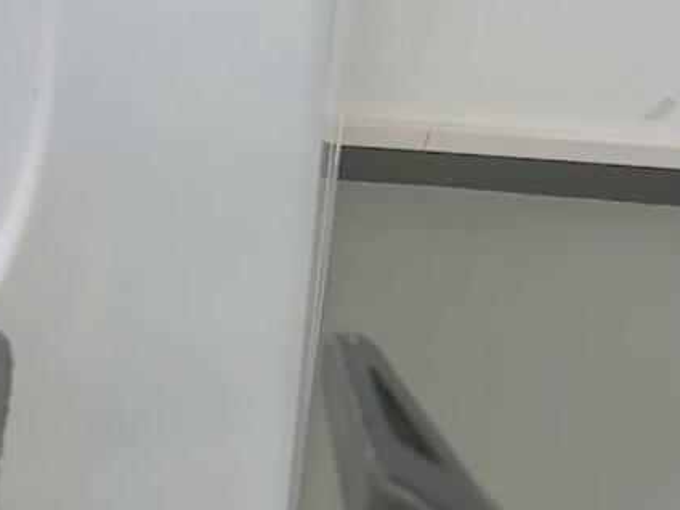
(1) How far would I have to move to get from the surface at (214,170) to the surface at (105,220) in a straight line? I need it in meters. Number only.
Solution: 0.037
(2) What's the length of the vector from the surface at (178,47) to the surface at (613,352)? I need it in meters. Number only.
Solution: 0.626
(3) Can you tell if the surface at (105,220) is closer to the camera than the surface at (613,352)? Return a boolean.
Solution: true
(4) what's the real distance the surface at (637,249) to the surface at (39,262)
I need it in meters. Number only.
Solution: 0.721
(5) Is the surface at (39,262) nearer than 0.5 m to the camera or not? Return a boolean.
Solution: true
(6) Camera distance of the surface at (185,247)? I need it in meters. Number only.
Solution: 0.223
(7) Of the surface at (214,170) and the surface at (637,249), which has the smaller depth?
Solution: surface at (214,170)
